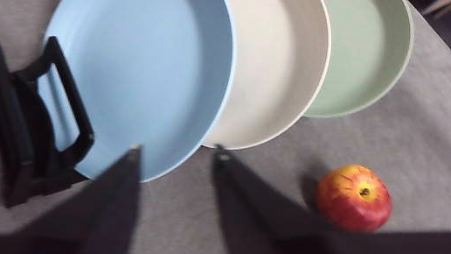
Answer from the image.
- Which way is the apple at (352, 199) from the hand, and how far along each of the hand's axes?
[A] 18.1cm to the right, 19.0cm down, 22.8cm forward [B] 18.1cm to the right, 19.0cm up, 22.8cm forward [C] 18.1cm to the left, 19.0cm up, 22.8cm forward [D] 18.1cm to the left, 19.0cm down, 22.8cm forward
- A
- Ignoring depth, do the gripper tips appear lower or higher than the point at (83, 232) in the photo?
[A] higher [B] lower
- A
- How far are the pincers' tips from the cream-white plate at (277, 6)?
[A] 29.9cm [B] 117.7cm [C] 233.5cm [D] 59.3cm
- A
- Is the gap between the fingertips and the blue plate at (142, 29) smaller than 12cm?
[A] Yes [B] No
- B
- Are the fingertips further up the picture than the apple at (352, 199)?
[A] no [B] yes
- B
